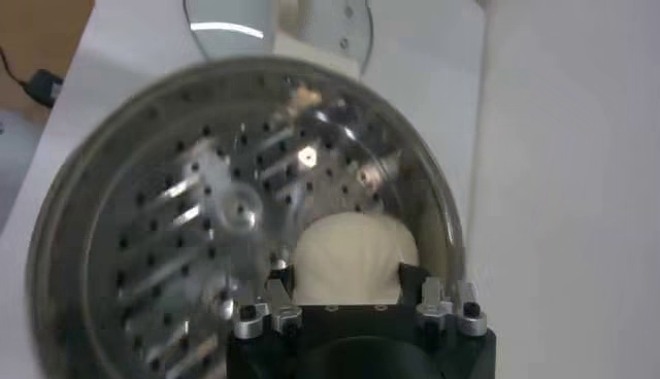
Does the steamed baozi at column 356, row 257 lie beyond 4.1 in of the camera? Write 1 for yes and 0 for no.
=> 1
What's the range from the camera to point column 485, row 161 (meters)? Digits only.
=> 0.58
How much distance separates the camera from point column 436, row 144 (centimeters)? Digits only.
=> 56
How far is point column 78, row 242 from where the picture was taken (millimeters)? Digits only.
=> 235
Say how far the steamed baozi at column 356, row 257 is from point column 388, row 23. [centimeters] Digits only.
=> 49
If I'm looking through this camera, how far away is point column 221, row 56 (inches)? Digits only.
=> 19
